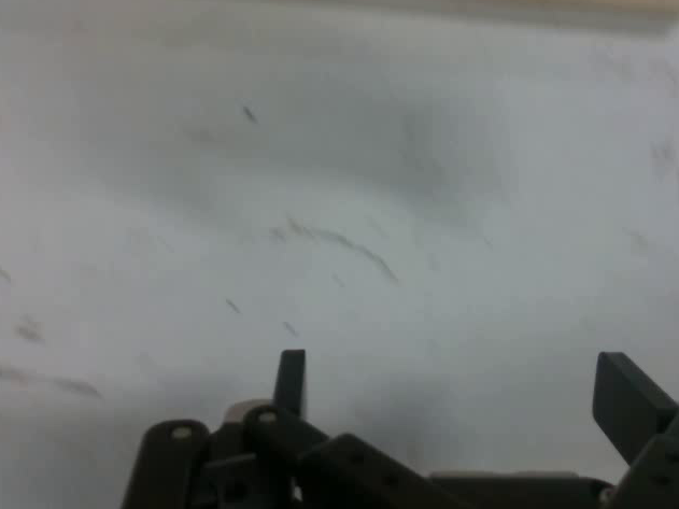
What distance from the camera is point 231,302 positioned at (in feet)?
0.841

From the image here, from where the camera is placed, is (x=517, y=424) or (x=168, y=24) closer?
(x=168, y=24)

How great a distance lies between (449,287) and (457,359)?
3.1cm

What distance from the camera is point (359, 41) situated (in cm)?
24.0

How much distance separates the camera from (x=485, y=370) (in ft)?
0.882

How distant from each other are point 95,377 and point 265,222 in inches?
3.58

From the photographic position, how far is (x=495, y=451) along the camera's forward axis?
0.276m

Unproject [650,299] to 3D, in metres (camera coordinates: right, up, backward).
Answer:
(0.126, -0.018, -0.267)

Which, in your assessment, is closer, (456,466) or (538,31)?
(538,31)

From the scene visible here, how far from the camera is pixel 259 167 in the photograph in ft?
0.808

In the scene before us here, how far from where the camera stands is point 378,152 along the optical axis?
9.77 inches

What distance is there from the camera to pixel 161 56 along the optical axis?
0.777 feet

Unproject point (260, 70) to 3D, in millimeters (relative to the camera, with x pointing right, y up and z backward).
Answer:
(-29, 68, -240)

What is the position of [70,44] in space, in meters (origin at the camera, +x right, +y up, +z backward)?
(-0.096, 0.075, -0.234)

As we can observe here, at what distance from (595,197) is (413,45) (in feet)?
0.304

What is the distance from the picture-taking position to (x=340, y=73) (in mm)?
242

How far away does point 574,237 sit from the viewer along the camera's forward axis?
26.0 centimetres

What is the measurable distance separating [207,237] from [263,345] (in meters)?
0.049

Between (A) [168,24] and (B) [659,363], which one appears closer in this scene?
(A) [168,24]

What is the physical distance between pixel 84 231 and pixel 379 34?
132mm

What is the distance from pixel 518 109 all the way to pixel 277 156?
9.3cm
